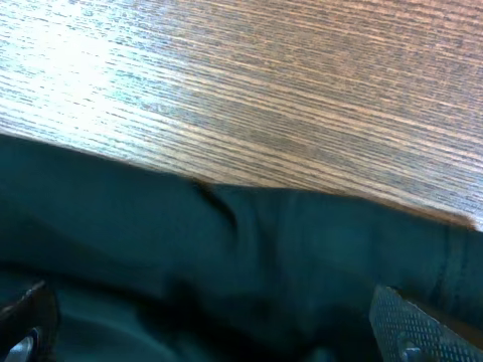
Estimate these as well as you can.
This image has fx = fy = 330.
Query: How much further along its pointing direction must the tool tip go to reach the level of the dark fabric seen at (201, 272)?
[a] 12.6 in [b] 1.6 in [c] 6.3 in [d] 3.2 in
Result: [b] 1.6 in
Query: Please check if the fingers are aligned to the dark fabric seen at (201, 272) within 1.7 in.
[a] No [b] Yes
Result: [b] Yes
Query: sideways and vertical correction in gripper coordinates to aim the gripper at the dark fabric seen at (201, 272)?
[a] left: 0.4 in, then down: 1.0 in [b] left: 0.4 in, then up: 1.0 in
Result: [a] left: 0.4 in, then down: 1.0 in
